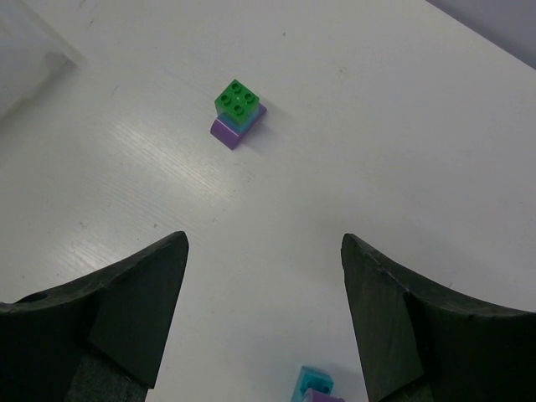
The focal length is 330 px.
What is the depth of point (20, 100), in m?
0.354
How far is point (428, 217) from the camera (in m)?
0.372
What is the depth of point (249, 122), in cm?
35.1
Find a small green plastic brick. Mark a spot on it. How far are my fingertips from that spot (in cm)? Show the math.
Where the fingertips would meet: pixel (262, 240), depth ≈ 14.9 cm
Small green plastic brick: pixel (237, 100), depth ≈ 31.6 cm
Forward = object depth − fingertip depth = 31.6 − 14.9 = 16.7 cm
Right of the fingertips ≈ -3.0 cm
Down from the fingertips ≈ -11.3 cm
Distance = √(forward² + right² + down²) = √(16.7² + (-3.0)² + (-11.3)²) = 20.4 cm
